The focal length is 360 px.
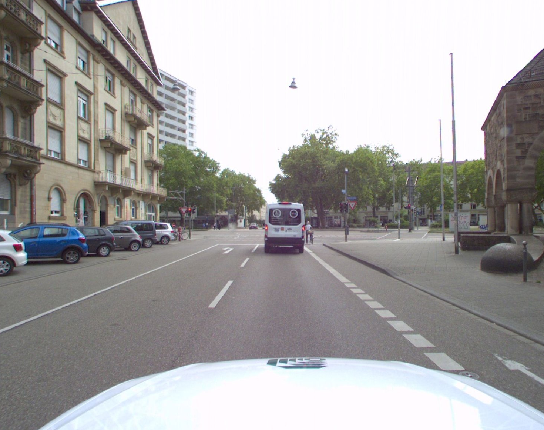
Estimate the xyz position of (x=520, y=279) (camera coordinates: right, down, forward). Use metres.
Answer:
(5.95, 1.51, 8.21)

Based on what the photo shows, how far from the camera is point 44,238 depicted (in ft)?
47.6

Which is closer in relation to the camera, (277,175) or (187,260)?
(187,260)

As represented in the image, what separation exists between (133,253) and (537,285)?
18.7m

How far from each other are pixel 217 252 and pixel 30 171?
1136cm

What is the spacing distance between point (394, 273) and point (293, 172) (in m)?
60.2

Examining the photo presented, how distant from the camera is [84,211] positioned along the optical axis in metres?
29.6

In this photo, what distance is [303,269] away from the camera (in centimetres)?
1172

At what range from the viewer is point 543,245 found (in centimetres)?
1117

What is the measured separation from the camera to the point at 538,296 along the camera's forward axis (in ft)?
21.4

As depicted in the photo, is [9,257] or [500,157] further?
[500,157]

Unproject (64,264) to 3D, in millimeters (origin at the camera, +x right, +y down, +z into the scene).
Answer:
(-8252, 1981, 14865)

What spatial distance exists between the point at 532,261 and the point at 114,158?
32417 millimetres

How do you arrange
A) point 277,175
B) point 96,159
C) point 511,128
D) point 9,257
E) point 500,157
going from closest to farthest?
point 9,257 → point 511,128 → point 500,157 → point 96,159 → point 277,175

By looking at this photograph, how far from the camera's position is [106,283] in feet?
32.0

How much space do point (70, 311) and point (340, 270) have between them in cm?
740

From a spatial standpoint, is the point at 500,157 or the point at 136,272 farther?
the point at 500,157

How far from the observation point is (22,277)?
11487mm

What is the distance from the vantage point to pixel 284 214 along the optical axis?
691 inches

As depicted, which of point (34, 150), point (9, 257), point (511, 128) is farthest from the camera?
point (34, 150)

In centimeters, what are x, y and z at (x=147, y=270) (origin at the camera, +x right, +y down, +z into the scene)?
(-422, 189, 1257)

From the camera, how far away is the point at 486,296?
266 inches

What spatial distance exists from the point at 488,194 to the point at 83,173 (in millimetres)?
27459
